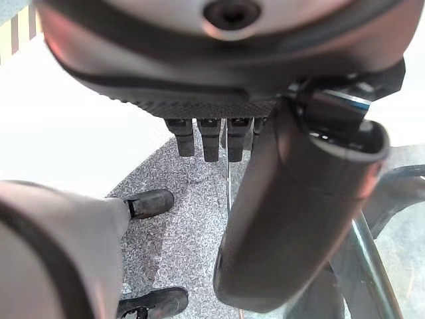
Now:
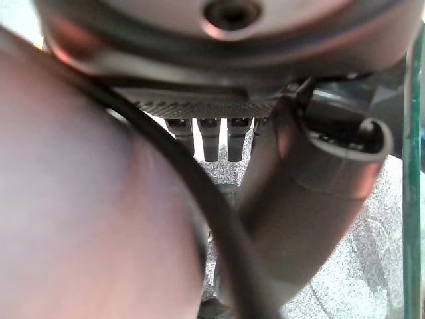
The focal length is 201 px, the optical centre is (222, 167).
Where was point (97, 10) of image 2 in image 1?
on the gripper
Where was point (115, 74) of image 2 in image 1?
on the gripper
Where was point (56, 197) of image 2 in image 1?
out of view
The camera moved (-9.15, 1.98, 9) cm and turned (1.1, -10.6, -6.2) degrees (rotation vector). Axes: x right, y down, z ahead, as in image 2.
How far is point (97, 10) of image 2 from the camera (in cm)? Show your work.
In image 1: it moves with the camera, so can't triangulate
Estimated depth: about 4.6 cm
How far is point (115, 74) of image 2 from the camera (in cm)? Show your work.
In image 1: it moves with the camera, so can't triangulate
Estimated depth: about 6.4 cm
